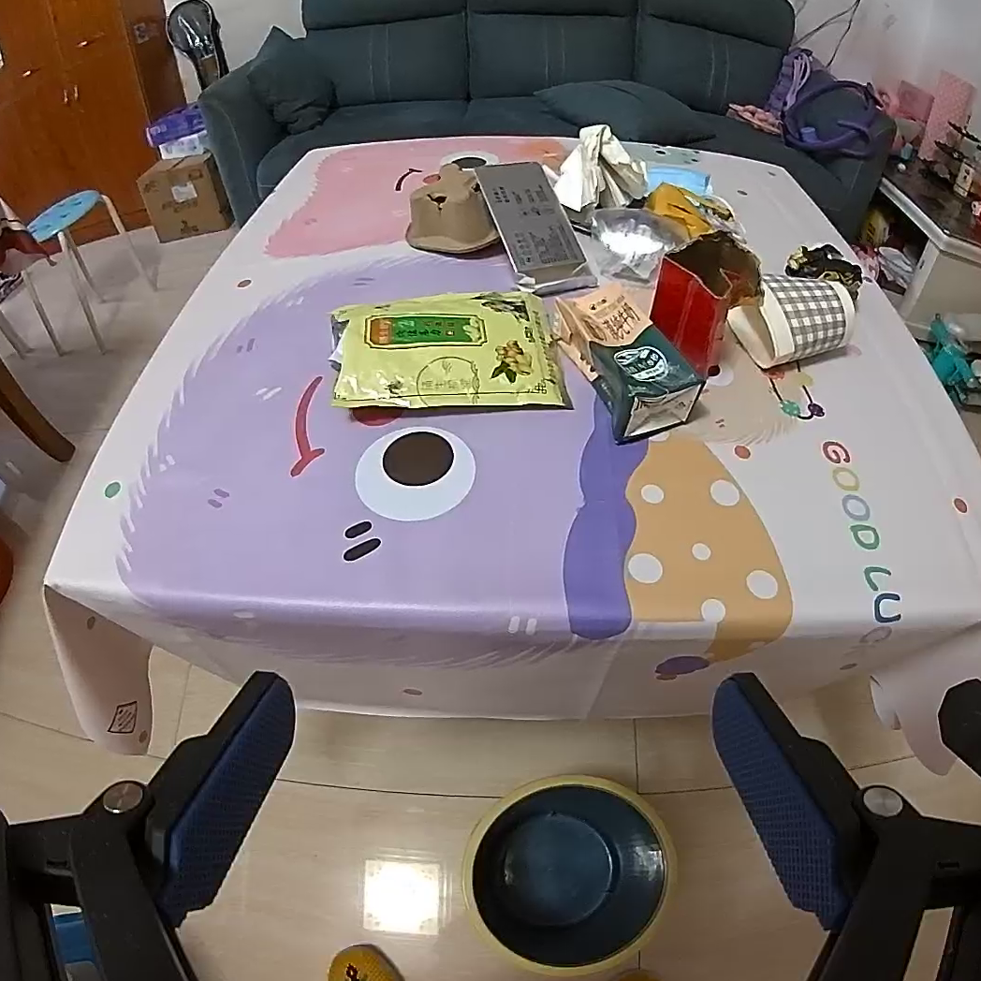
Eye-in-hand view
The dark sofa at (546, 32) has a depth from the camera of 138.9 centimeters.
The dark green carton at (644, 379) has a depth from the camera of 31.0 centimeters.
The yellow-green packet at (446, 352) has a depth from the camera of 33.7 centimeters.
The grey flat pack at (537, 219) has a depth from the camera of 40.1 centimeters.
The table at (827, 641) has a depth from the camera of 27.1 centimeters.
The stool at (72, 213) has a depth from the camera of 114.2 centimeters.
